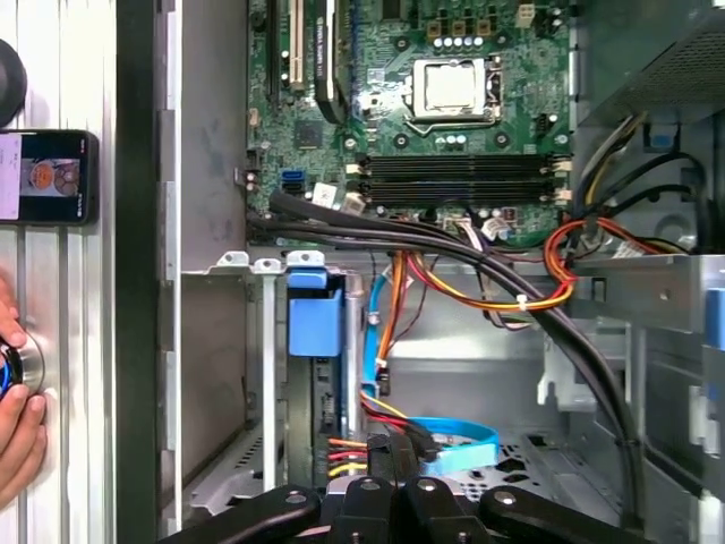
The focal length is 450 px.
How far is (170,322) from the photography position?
0.200 m

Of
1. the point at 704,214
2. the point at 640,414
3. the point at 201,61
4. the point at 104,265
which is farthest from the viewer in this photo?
the point at 104,265

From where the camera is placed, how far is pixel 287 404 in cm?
20.9

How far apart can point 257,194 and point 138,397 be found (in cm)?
19.5

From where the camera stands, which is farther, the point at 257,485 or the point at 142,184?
the point at 257,485

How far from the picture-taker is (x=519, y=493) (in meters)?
0.106

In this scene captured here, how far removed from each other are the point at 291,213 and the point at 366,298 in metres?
0.072

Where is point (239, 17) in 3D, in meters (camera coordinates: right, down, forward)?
(-0.095, -0.200, 0.341)

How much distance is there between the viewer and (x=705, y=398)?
17.9 centimetres

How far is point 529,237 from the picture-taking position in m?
0.334

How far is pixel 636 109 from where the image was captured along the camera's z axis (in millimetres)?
305

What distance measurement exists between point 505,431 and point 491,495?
0.877 ft

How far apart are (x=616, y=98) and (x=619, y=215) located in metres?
0.091

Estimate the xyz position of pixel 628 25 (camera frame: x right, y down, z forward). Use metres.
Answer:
(0.157, -0.150, 0.263)

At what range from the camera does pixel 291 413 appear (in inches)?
8.20

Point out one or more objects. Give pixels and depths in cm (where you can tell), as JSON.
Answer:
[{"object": "disk", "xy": [315, 323], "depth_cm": 20.4}, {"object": "flat blue data cable", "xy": [467, 457]}]

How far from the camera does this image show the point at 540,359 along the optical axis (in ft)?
1.144

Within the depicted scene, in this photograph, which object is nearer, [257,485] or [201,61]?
[257,485]
